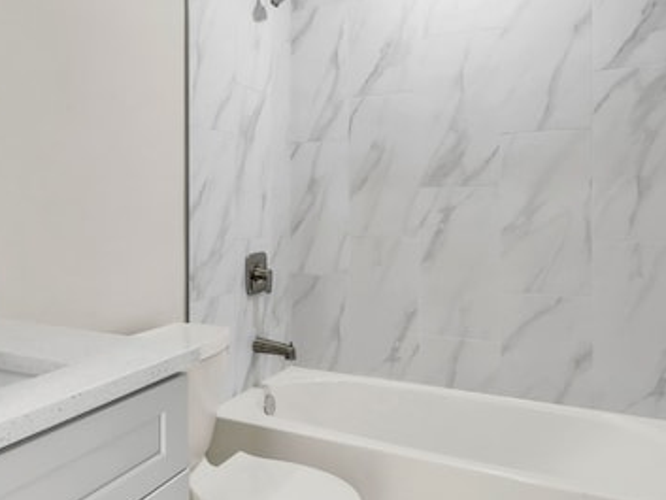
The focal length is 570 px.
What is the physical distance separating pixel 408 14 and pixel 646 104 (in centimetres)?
96

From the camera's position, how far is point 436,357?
2.50m

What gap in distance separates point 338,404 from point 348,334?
0.32 meters

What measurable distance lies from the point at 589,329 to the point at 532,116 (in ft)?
2.74

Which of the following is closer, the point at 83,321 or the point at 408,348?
the point at 83,321

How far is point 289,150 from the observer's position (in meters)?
2.72

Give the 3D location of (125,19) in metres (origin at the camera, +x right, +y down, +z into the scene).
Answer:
(-0.62, -0.69, 1.64)

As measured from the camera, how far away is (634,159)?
224 cm

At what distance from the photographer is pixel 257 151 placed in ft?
8.07

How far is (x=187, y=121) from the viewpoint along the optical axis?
197cm

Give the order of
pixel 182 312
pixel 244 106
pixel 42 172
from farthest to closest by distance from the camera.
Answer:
pixel 244 106 > pixel 182 312 > pixel 42 172

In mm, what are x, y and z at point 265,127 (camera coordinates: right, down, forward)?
(-309, -542, 2512)

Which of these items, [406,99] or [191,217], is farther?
[406,99]

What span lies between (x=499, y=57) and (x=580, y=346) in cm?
116

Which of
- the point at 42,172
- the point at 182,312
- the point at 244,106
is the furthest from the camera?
the point at 244,106

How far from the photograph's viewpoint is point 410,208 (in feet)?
8.29

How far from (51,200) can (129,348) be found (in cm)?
65

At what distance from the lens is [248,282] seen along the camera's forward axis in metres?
2.38

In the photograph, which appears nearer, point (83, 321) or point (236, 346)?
point (83, 321)

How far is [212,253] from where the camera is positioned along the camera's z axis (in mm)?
2120

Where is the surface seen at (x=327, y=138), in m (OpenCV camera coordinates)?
(-0.04, -0.51, 2.66)

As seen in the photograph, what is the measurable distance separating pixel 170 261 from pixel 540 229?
1.42 meters

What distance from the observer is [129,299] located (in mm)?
1674
